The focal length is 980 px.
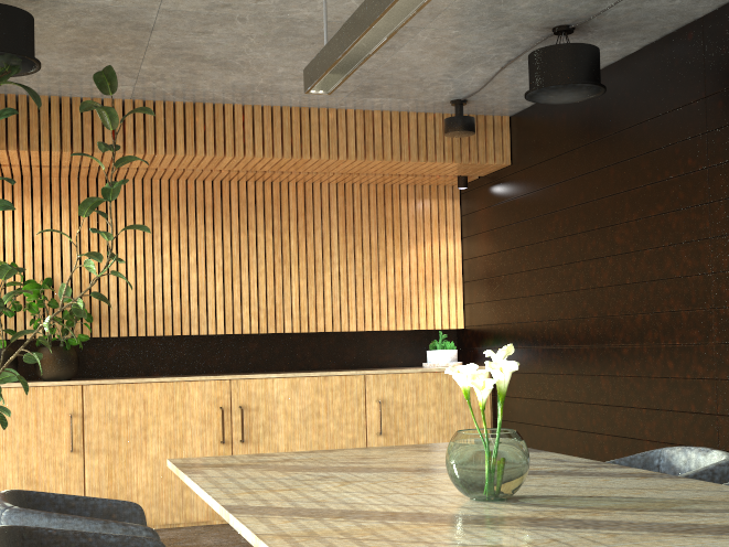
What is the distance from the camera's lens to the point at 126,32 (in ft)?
20.3

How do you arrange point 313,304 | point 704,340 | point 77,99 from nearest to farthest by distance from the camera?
point 704,340, point 77,99, point 313,304

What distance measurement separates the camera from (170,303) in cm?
886

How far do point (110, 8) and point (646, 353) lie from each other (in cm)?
415

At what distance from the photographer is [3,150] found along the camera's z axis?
7460 millimetres

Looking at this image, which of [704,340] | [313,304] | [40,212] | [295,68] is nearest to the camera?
[704,340]

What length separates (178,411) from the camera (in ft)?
26.9

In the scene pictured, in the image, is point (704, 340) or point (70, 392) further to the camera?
point (70, 392)

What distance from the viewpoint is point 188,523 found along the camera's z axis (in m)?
8.18

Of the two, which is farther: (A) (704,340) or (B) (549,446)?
(B) (549,446)

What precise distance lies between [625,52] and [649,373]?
225 centimetres

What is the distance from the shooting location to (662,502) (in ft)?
10.7

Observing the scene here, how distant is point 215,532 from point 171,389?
1.25 metres

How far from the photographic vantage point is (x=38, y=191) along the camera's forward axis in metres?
8.59

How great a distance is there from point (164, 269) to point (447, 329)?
9.53 ft

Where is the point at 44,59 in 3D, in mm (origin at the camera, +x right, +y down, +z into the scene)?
(-2169, -1451, 6659)

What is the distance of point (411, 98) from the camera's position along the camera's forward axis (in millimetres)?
8070

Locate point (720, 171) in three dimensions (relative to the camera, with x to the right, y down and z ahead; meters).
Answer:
(2.18, -0.62, 6.09)

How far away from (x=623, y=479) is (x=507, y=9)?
3252 millimetres

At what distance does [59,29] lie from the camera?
6077 mm

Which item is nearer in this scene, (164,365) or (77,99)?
(77,99)

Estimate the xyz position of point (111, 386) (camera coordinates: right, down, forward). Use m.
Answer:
(-2.10, 0.94, 8.05)

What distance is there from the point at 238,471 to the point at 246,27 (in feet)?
9.89
